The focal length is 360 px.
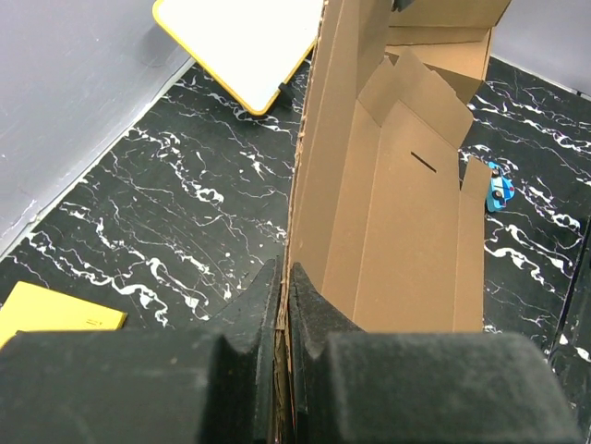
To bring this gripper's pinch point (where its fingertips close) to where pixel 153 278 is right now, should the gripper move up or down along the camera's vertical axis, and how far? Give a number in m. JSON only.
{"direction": "down", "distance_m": 0.055}

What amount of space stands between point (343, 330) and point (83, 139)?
0.581 metres

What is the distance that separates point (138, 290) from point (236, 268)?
13.4 cm

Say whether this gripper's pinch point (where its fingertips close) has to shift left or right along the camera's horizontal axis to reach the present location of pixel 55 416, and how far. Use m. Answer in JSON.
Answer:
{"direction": "left", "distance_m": 0.017}

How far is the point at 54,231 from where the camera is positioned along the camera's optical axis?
511 mm

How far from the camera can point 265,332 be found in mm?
79

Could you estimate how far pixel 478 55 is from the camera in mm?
604

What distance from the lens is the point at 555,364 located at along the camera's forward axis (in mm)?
480

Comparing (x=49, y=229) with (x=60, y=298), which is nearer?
(x=60, y=298)

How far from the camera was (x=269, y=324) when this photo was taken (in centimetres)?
8.5

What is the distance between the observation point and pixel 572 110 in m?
0.651

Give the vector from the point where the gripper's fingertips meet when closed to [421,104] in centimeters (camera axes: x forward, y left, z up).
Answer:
(31.4, -17.3, 17.2)

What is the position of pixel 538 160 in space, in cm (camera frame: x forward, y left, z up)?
(60.5, -42.3, 10.8)

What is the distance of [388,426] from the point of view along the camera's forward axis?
2.9 centimetres

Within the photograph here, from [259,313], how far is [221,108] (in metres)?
0.571

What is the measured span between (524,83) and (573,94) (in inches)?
3.67

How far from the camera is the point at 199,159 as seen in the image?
56.8 cm

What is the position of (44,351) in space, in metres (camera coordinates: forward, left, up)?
(0.033, 0.022, -0.012)

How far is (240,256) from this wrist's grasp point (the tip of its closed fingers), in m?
0.369

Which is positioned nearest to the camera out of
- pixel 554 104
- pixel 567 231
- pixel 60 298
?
pixel 60 298

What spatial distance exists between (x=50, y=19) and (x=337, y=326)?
1.712 feet

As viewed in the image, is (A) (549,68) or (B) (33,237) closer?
(B) (33,237)

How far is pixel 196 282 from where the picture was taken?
0.494 m

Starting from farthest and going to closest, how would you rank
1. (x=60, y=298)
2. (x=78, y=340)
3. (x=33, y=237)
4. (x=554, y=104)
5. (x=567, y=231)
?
(x=554, y=104), (x=567, y=231), (x=33, y=237), (x=60, y=298), (x=78, y=340)

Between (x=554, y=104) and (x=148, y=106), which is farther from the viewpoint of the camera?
(x=554, y=104)

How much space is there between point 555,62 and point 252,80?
57.5 centimetres

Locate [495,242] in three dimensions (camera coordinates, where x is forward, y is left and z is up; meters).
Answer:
(0.542, -0.312, -0.028)
